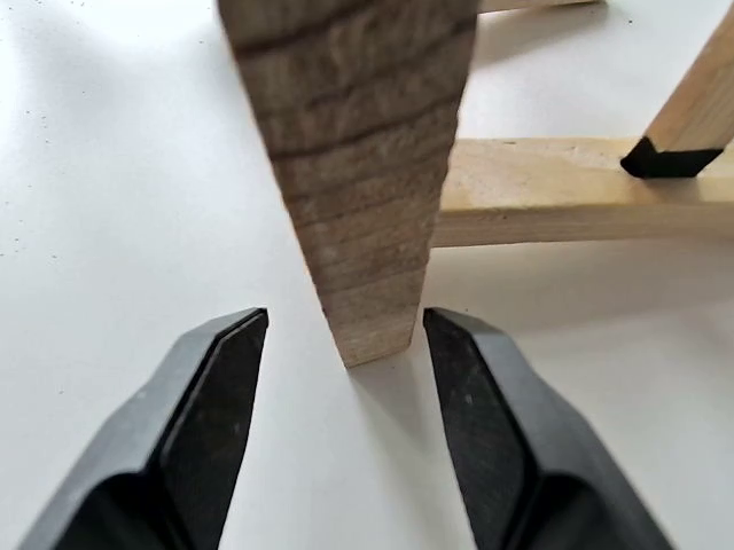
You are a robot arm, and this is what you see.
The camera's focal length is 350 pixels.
Operator: From the leg @ (700, 103), how far is pixel (221, 494)? Roughly is fine.
Robot: It's about 6 inches.
Operator: From pixel (403, 233), how far is pixel (494, 146)? Roughly is fine.
Robot: It's about 3 inches.
Operator: From pixel (567, 330), how far is pixel (235, 474)? Roughly is fine.
Robot: It's about 5 inches.
Operator: From pixel (588, 338), how far is pixel (64, 374)? Roughly is fine.
Robot: It's about 8 inches.
Operator: The leg @ (700, 103) — depth? Roughly is fine.
Robot: Depth: 4 inches.
Operator: Say the depth of pixel (64, 374). Roughly is fine.
Robot: I'd say 5 inches.
